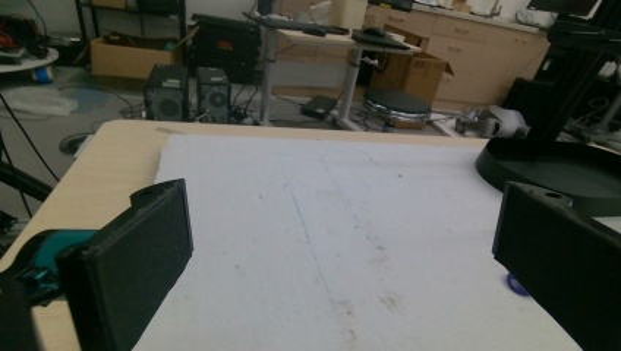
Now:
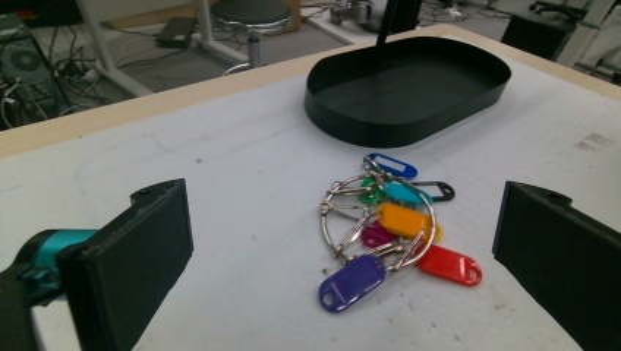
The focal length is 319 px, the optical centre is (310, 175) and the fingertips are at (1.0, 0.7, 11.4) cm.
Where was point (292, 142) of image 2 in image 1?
[468, 186]
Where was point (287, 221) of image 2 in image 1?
[473, 230]
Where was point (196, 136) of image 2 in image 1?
[396, 162]
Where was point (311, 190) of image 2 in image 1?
[488, 218]
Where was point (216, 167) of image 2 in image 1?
[413, 183]
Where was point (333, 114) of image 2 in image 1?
[511, 175]
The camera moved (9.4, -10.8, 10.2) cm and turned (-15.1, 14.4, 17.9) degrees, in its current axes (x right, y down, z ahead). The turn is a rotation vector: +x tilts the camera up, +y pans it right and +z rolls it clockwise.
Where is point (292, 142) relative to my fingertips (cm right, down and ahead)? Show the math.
Match in image 1: (468, 186)
Lens distortion: small
Without the rotation = (468, 186) rotated by (15.1, -14.4, -17.9) degrees = (366, 69)
Parallax in x = 366 - 292 = 74 px
Pixels from centre = 366 - 310 = 56 px
Depth = (focal length * move right - pixels from centre * move ahead) / parallax = (319 * 9.4 - 56 * 10.2) / 74 = (2998.6 - 571.2) / 74 = 2427.4 / 74 = 32.8 cm
Right of the camera = (x - centre x) * depth / focal length = (292 - 310) * 32.8 / 319 = -1.9 cm
Down from the camera = (y - centre y) * depth / focal length = (142 - 175) * 32.8 / 319 = -3.4 cm
Offset = (right, down, depth) - fingertips = (-1.9, -3.4, 32.8) - (1.0, 0.7, 11.4) = (-2.9, -4.1, 21.4) cm
Is that point where the fingertips would close? no
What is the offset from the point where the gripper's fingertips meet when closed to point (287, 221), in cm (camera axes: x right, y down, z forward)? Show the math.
Match in image 1: (473, 230)
Lens distortion: small
Without the rotation = (473, 230) rotated by (15.1, -14.4, -17.9) degrees = (379, 108)
Parallax in y = 108 - 221 = -113 px
Pixels from centre = 108 - 175 = -67 px
Depth = (focal length * move down - pixels from centre * move ahead) / parallax = (319 * (-10.8) - (-67) * 10.2) / (-113) = (-3445.2 - (-683.4)) / (-113) = -2761.8 / (-113) = 24.4 cm
Right of the camera = (x - centre x) * depth / focal length = (287 - 310) * 24.4 / 319 = -1.8 cm
Down from the camera = (y - centre y) * depth / focal length = (221 - 175) * 24.4 / 319 = 3.5 cm
Offset = (right, down, depth) - fingertips = (-1.8, 3.5, 24.4) - (1.0, 0.7, 11.4) = (-2.8, 2.8, 13.0) cm
Is that point where the fingertips would close? no
